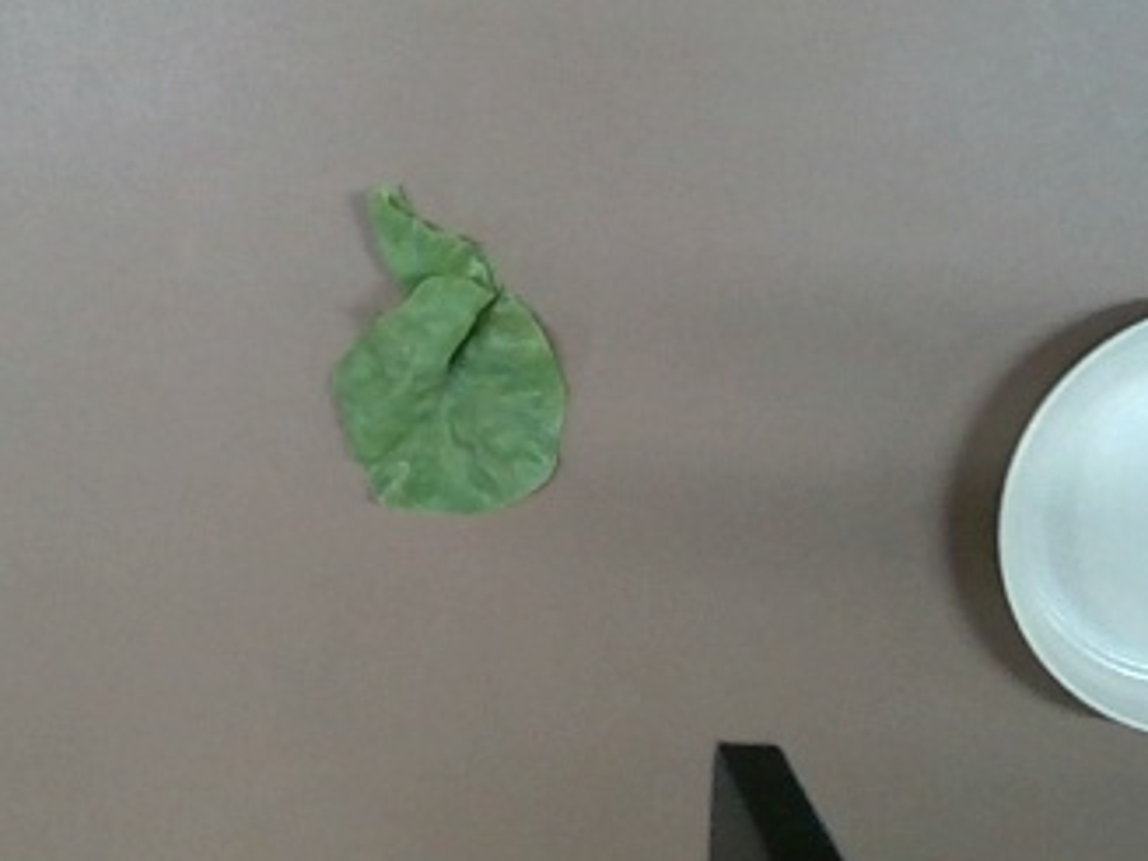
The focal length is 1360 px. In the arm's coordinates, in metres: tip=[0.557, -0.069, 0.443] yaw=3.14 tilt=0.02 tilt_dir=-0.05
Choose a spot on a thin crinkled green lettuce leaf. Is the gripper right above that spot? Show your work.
Thin crinkled green lettuce leaf: at (446, 390)
Spot straight below the gripper: (398, 353)
Gap right in the image ≈ 0.021 m
Gap up in the image ≈ -0.018 m
Image right, in the arm's axes = (cos(yaw), sin(yaw)) = (cos(3.14), sin(3.14)) = (-1.000, 0.002)
Image up, in the arm's axes = (-sin(yaw), cos(yaw)) = (-0.002, -1.000)
Move = gap right · image right + gap up · image up = 0.021 · (-1.000, 0.002) + (-0.018) · (-0.002, -1.000) = (-0.021, 0.018) m
New position = tip + move = (0.557, -0.069) + (-0.021, 0.018) = (0.536, -0.051) m
Length of the move = √((-0.021)² + 0.018²) = 0.028 m
Lined up (within 0.02 m)? 0.028 ≥ 0.02, so no
